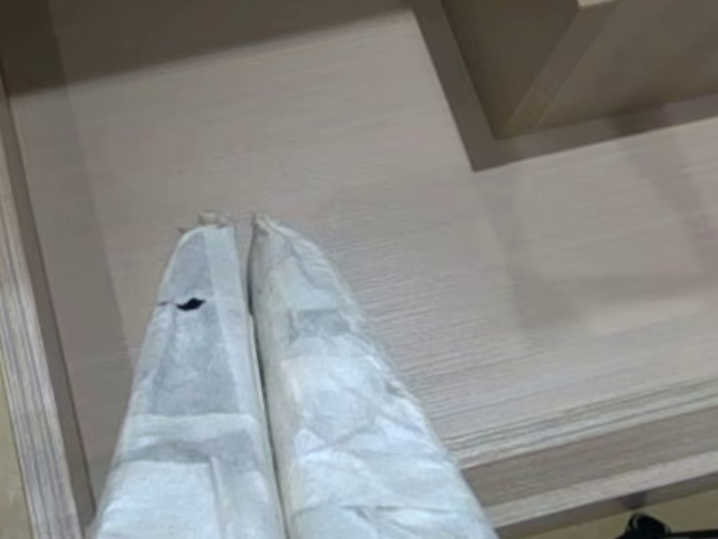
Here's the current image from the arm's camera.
(1) does the camera sit more than 10 in from the spot at [282, 87]
Solution: yes
(2) The spot at [41, 245] — depth, in inches?
Solution: It's about 20 in away.
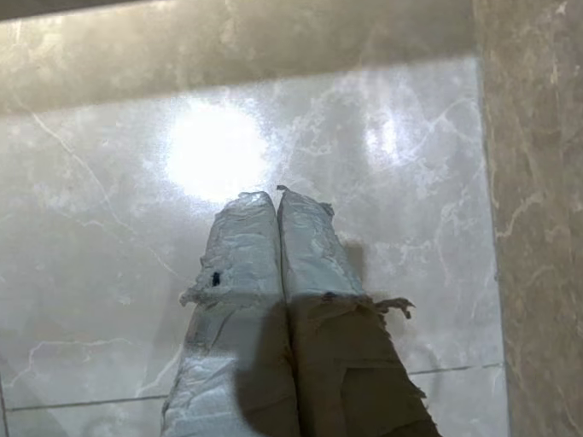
(3) does the camera sit more than 40 in from the spot at [45, 346]
Solution: no
(4) The spot at [446, 80] — depth, in inches?
Solution: It's about 24 in away.
